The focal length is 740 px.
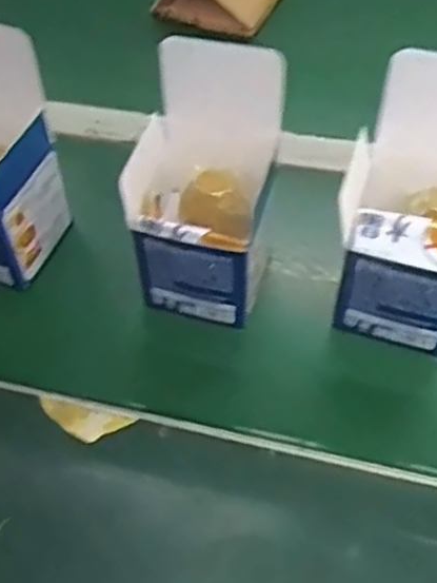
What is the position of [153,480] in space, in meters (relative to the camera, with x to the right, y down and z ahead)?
(-0.042, 0.121, 0.475)

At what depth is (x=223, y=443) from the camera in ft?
1.599

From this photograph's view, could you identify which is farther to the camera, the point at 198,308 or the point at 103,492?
the point at 198,308

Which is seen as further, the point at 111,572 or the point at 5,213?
the point at 5,213

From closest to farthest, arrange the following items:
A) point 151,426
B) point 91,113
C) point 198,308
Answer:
point 151,426 < point 198,308 < point 91,113

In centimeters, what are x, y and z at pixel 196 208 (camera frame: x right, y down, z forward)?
(-1.5, -5.8, 51.2)

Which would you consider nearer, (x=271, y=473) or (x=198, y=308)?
(x=271, y=473)

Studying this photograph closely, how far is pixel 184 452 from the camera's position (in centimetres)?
48.3

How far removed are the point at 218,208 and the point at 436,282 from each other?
0.487ft

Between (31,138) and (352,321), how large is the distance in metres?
0.260

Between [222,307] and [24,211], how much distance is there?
0.160 meters

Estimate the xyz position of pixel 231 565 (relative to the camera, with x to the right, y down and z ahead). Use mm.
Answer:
(7, 163, 447)

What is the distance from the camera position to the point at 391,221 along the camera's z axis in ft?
1.621

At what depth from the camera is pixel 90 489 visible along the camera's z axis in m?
0.472

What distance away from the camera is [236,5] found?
74.1 cm

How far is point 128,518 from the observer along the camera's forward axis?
0.462 metres

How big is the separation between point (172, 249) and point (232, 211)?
49 millimetres

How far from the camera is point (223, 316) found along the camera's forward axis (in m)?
0.537

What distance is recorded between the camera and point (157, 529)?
0.460 m

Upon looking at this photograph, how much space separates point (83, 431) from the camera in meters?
0.497

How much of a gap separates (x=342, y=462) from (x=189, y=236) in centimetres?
17.6

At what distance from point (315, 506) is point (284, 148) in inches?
12.49

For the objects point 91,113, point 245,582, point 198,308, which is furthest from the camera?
point 91,113
